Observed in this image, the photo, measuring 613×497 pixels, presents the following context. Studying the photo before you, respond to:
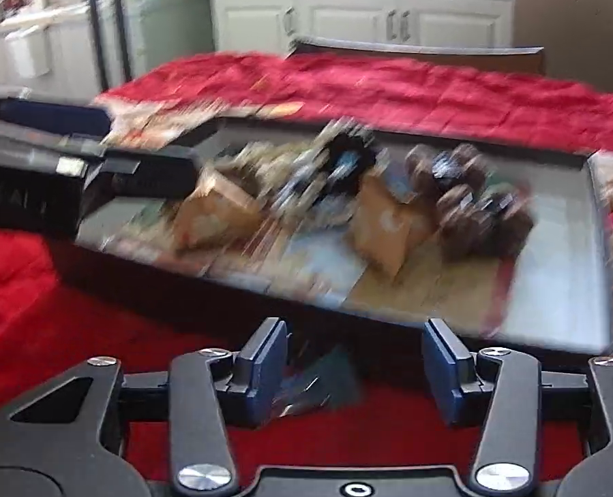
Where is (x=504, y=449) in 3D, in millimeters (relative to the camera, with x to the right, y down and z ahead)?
(27, 28, 63)

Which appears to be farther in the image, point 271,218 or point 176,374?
point 271,218

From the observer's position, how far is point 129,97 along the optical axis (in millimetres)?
657

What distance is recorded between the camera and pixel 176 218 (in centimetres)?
30.6

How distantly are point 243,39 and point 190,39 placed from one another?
304 mm

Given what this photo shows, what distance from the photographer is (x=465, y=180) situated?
31.6 cm

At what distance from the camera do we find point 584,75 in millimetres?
1217

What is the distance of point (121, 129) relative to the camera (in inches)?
21.52

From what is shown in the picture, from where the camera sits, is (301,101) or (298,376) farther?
(301,101)

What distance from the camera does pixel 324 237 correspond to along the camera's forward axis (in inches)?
12.53

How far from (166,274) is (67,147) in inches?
4.32

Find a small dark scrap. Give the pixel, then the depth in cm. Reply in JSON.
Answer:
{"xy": [322, 382], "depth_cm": 21.0}

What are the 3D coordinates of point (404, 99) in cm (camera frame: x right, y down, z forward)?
(10.8, -16.7, 54.7)

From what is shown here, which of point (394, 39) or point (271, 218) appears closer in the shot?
point (271, 218)

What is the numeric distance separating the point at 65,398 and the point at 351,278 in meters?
0.213

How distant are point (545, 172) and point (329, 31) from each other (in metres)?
1.773

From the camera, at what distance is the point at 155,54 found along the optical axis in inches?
83.76

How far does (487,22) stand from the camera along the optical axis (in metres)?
1.596
